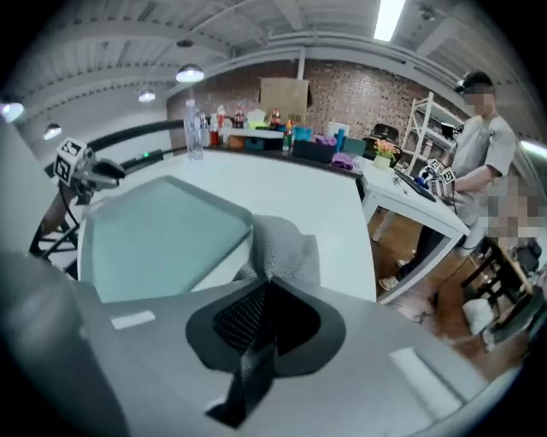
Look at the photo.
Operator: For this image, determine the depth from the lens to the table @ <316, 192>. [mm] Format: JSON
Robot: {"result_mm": 271}
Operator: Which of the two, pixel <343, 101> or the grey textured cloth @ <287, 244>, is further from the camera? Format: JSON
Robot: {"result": "pixel <343, 101>"}
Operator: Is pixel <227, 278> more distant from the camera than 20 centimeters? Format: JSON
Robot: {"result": false}
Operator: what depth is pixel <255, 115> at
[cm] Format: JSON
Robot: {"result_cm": 69}
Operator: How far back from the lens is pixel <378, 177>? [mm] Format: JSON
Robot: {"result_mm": 460}
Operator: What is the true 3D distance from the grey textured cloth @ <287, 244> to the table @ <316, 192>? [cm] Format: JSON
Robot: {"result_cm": 18}
